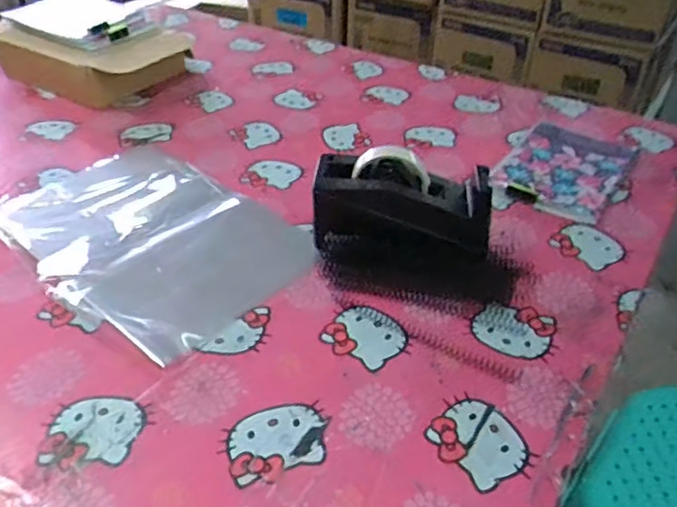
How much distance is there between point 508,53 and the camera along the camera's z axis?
176.7cm

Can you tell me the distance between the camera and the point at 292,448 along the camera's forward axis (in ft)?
1.674

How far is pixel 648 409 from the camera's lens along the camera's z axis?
84.4 centimetres

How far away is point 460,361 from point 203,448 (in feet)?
0.823

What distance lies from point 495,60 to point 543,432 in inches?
59.03

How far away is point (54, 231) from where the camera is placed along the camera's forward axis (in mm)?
748

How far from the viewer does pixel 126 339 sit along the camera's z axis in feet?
1.973

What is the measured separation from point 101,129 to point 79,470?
0.617 m

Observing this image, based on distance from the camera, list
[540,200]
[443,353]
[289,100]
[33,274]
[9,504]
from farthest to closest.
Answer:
[289,100] > [540,200] > [33,274] > [443,353] > [9,504]

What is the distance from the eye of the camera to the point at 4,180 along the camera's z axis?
2.776 feet

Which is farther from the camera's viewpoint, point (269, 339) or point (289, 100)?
point (289, 100)

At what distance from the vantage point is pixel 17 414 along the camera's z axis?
0.537m

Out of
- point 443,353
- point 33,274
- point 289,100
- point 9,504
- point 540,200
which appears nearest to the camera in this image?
point 9,504

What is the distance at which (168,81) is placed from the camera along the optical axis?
1104 millimetres

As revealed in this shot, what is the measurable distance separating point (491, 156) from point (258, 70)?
0.499 metres

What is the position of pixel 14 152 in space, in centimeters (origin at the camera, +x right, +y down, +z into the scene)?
(-48.5, -15.1, 90.3)

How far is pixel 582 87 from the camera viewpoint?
1.718 metres

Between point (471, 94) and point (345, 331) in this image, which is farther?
point (471, 94)

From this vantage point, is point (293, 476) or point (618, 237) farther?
point (618, 237)

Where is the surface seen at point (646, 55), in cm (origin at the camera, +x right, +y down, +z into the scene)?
(78.9, -50.6, 154.1)

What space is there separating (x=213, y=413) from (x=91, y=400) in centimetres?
11.5

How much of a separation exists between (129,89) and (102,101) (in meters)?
0.051

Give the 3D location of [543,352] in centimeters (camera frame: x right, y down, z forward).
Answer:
(20.1, 9.8, 59.1)
